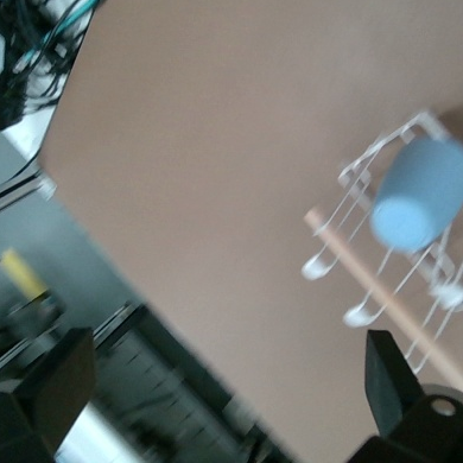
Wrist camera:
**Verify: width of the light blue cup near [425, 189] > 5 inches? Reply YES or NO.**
NO

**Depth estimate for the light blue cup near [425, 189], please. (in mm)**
~374 millimetres

